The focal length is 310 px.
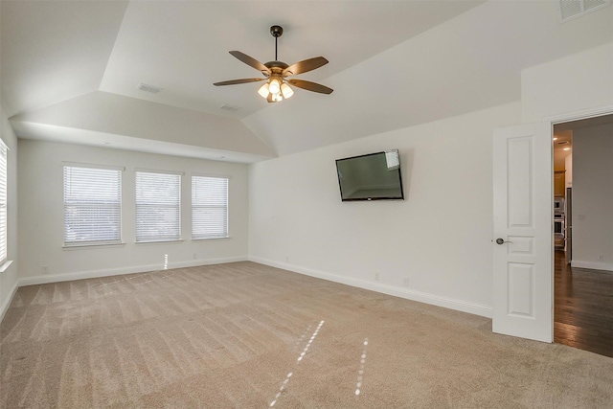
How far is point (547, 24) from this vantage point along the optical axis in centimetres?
279

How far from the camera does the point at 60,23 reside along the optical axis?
2.46m

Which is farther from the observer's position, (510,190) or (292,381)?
(510,190)

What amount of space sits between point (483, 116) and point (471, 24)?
1.31 m

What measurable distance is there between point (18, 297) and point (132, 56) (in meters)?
3.98

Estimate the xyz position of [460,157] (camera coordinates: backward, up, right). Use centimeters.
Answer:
(-418, 63, 205)

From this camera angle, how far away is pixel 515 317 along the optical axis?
326 cm

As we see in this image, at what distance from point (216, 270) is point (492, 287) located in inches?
208

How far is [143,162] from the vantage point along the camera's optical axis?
22.0ft

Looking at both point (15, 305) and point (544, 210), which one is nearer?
point (544, 210)

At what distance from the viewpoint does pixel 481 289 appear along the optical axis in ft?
13.0

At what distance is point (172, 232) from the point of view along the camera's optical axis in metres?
7.18

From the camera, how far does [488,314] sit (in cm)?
385

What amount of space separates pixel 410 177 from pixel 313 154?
227cm

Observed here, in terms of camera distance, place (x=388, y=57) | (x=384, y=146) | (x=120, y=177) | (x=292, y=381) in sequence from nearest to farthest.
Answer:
(x=292, y=381) < (x=388, y=57) < (x=384, y=146) < (x=120, y=177)

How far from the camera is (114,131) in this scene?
502 centimetres

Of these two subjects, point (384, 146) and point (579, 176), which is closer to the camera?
point (384, 146)

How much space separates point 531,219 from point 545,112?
1090 millimetres

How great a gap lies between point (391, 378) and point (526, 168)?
2.49 m

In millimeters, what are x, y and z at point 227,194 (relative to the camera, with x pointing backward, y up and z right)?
(-8023, 245, -2022)

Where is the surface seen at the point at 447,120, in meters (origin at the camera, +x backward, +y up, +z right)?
(-4.31, 1.16, 1.94)

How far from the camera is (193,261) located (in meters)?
7.41

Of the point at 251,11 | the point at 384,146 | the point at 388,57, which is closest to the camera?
the point at 251,11
